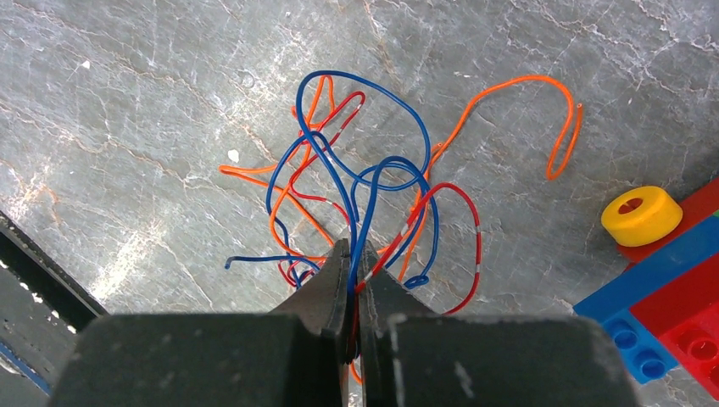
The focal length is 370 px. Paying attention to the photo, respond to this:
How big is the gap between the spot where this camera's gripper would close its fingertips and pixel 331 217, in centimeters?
5.5

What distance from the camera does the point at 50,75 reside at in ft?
0.688

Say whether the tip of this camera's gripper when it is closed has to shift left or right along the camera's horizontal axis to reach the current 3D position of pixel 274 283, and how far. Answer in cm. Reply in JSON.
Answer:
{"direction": "left", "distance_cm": 4.9}

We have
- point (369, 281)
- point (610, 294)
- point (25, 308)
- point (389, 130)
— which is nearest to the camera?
point (369, 281)

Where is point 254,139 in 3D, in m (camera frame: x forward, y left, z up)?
(0.199, 0.056, 0.035)

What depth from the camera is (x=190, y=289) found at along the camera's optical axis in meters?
0.232

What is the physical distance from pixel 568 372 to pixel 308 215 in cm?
17.9

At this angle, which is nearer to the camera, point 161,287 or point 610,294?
point 610,294

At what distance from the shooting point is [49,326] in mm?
259

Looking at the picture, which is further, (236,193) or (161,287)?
(161,287)

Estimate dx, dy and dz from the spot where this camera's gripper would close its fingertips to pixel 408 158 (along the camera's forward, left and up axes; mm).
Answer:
(37, -27, 40)

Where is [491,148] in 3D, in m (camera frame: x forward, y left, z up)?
(0.179, -0.065, 0.027)

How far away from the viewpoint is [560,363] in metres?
0.031

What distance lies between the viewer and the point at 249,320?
1.33 inches

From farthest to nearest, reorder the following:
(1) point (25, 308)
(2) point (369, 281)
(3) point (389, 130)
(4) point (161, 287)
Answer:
(1) point (25, 308) → (4) point (161, 287) → (3) point (389, 130) → (2) point (369, 281)

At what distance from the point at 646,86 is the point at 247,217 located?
207 millimetres

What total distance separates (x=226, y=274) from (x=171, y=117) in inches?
3.81

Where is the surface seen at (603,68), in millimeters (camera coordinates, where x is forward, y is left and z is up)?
(162, -110, 61)

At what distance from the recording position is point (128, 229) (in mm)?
228

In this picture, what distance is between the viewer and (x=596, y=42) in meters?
0.160

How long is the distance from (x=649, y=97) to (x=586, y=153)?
33 mm

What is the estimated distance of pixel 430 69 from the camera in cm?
17.4

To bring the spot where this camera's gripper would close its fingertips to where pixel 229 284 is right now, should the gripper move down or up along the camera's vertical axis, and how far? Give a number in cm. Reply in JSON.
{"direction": "down", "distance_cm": 3.2}

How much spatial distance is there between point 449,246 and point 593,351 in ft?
0.545

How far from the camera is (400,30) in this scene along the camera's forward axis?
172 mm

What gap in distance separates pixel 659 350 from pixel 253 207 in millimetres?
196
